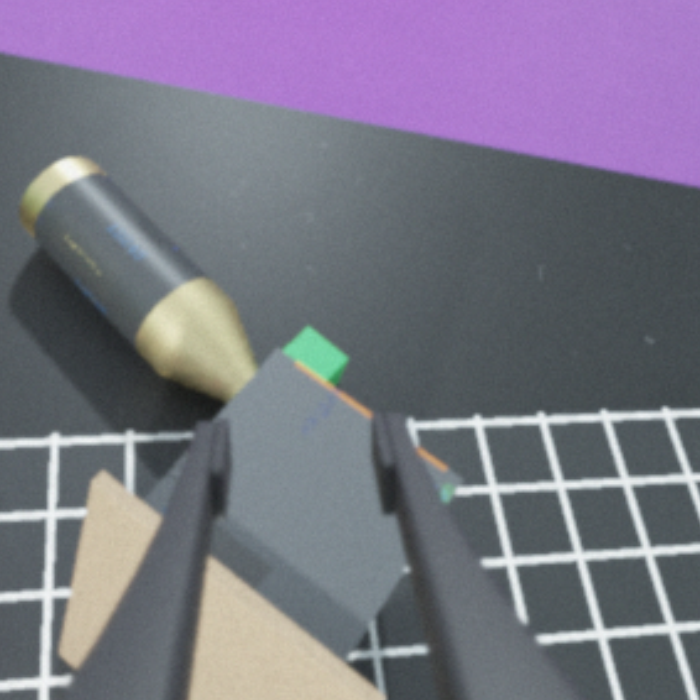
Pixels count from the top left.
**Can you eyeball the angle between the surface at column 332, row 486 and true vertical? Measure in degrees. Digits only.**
90

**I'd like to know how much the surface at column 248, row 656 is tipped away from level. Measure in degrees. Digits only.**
76

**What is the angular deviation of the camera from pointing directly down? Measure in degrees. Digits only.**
30

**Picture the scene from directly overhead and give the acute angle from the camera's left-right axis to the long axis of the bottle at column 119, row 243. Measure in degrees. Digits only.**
44

